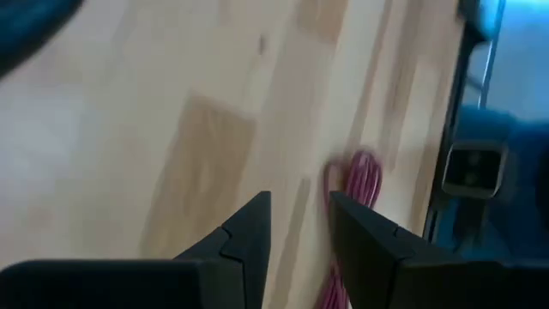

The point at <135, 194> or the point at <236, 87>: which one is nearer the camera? The point at <135, 194>
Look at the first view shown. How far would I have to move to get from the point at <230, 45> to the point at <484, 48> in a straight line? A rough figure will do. Roughly 29cm
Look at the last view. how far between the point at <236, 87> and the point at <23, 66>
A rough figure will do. Roughly 11cm
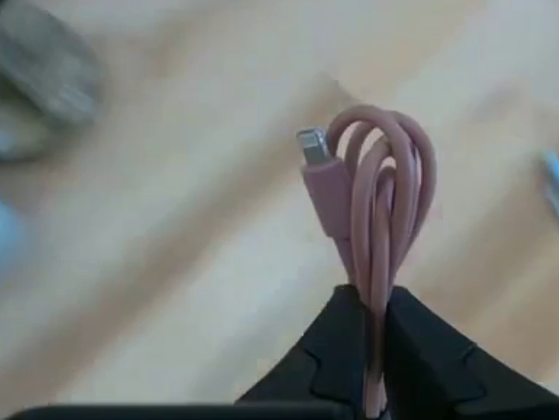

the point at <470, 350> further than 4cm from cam Yes
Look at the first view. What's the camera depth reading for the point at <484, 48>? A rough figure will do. Roughly 30cm
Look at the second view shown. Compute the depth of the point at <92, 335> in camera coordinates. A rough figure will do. Roughly 26cm
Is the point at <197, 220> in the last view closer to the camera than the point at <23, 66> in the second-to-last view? No
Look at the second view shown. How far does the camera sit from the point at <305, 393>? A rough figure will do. Roughly 6cm
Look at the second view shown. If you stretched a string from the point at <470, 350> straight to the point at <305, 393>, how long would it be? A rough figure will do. Roughly 3cm
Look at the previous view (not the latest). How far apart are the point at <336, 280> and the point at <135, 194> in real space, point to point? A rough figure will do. Roughly 15cm
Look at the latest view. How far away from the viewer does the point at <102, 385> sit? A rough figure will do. Roughly 25cm
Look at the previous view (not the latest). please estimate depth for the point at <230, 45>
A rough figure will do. Roughly 18cm
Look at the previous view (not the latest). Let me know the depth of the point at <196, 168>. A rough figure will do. Roughly 17cm
